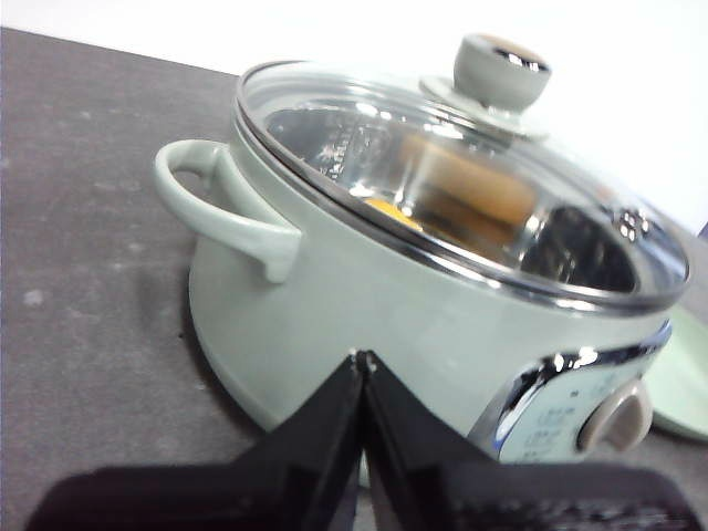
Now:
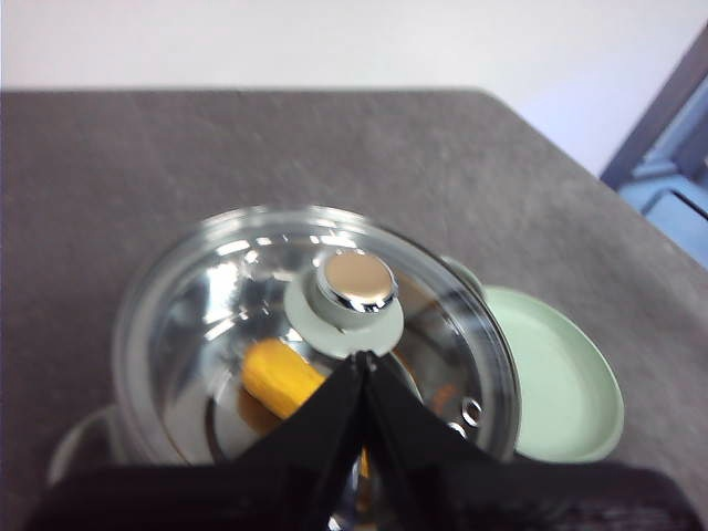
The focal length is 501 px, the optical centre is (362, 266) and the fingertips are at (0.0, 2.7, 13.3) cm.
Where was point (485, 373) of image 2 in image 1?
[643, 269]
